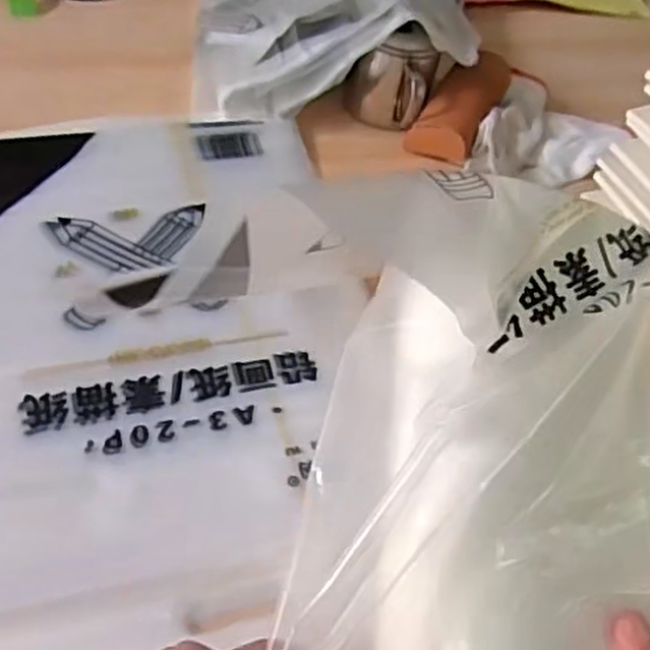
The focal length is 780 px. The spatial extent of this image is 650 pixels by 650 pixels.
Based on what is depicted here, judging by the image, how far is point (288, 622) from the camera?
304 millimetres

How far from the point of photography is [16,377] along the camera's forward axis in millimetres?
515

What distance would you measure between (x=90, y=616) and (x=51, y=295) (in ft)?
0.782

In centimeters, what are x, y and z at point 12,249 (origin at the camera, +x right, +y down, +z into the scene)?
(-23.9, -5.8, 59.1)

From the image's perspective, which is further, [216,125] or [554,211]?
[216,125]

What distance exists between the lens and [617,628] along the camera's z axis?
333mm

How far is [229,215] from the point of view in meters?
0.648

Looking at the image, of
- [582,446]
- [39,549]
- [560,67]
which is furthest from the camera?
[560,67]

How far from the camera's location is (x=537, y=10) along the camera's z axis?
1.003 m

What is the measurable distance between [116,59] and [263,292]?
372 mm

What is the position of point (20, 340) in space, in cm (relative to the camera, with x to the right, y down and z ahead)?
(-21.0, 1.1, 53.4)

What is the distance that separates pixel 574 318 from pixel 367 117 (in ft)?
1.519

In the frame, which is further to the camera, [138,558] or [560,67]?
[560,67]

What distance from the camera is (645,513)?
36.8 centimetres

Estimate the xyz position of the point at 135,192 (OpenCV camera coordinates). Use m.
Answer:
(-0.160, -0.111, 0.651)

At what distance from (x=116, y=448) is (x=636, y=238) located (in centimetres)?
33.5

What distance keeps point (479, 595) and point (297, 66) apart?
532 mm

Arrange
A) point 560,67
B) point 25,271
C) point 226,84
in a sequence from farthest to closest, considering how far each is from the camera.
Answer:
1. point 560,67
2. point 226,84
3. point 25,271

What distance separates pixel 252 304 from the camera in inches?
23.40

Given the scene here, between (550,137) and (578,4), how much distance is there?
13.54 inches

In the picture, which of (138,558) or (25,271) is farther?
(25,271)

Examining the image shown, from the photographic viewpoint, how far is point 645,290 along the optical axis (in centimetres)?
40.3

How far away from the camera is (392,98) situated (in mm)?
764
